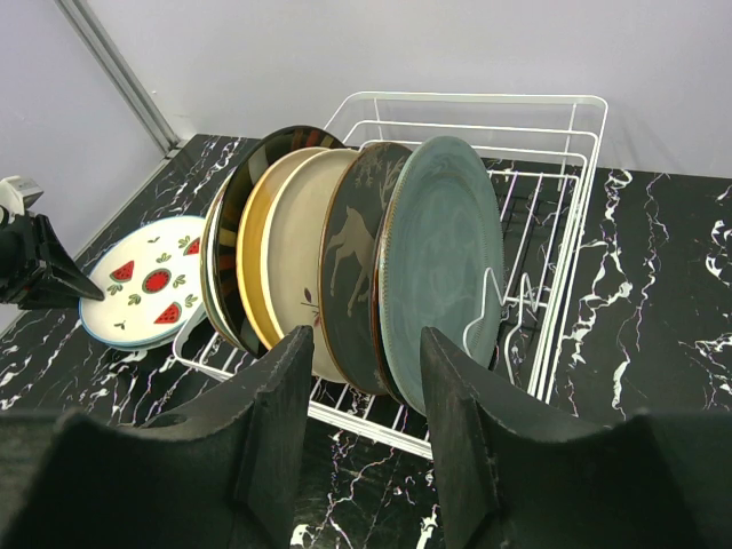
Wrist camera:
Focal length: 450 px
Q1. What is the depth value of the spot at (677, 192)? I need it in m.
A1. 0.511 m.

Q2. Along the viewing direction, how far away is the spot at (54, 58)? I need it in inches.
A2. 26.9 in.

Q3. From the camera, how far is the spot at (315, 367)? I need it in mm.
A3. 365 mm.

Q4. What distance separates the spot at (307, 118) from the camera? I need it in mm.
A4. 703 mm.

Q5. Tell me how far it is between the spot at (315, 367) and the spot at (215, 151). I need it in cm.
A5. 57.1 cm.

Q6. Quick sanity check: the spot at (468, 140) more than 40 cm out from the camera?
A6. Yes.

